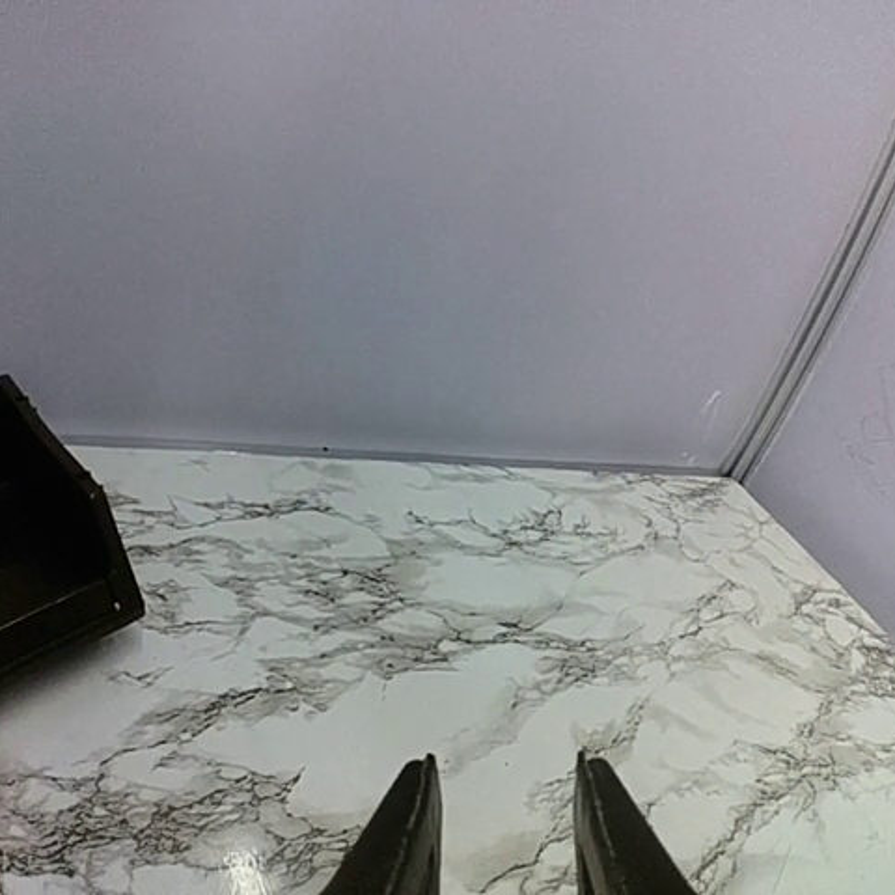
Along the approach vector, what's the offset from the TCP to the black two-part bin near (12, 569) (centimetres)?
17.3 centimetres
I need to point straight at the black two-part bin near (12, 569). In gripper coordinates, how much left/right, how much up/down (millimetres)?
left by 290 millimetres, down by 92 millimetres
